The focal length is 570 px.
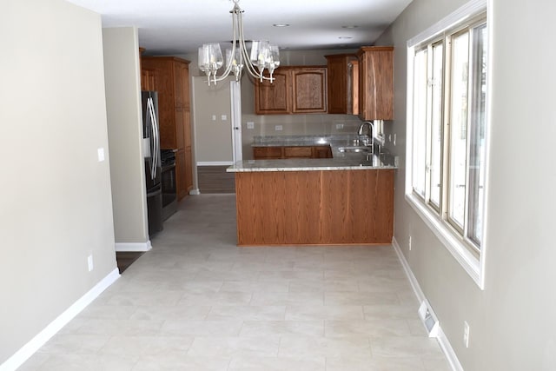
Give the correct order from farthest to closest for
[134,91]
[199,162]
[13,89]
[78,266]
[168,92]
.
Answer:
1. [199,162]
2. [168,92]
3. [134,91]
4. [78,266]
5. [13,89]

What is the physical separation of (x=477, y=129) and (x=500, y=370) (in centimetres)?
131

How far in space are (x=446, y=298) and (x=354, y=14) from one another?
10.4 ft

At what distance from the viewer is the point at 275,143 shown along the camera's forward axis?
9773mm

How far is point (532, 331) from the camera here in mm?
2059

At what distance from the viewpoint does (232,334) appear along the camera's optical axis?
390 centimetres

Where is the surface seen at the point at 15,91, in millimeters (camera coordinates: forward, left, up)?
(3502, 1609, 574)

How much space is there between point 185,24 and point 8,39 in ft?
8.93

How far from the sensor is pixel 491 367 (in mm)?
2570

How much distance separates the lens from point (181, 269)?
215 inches

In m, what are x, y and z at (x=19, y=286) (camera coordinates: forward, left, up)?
(3.52, 1.59, -0.62)

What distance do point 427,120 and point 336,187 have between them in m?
1.63

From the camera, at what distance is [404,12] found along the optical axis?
5332 millimetres

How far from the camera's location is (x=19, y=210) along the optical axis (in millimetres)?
3541

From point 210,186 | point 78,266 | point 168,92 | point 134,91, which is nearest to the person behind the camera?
point 78,266

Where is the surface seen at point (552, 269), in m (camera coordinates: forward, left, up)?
(1.87, -0.90, -0.28)

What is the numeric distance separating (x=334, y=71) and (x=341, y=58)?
0.25 metres

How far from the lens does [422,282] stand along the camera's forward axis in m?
4.36

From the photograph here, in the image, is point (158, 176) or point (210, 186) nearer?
point (158, 176)

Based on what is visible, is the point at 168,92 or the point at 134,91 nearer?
the point at 134,91

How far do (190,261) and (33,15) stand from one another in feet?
9.23

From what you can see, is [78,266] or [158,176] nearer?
[78,266]

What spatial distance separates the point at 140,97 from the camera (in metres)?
5.94
